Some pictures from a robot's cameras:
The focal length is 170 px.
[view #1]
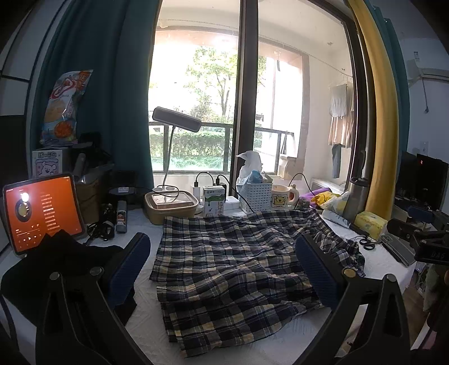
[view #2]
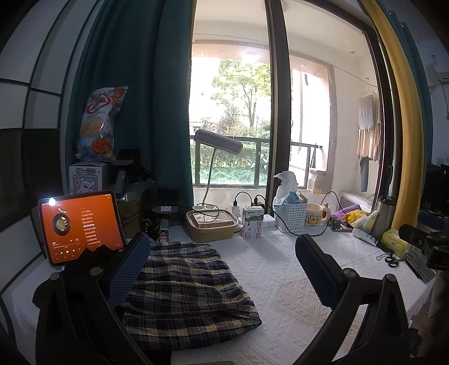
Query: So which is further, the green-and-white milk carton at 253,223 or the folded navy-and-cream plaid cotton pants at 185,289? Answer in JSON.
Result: {"estimate": "green-and-white milk carton"}
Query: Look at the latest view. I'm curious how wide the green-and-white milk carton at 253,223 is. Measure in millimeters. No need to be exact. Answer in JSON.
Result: {"estimate_mm": 62}
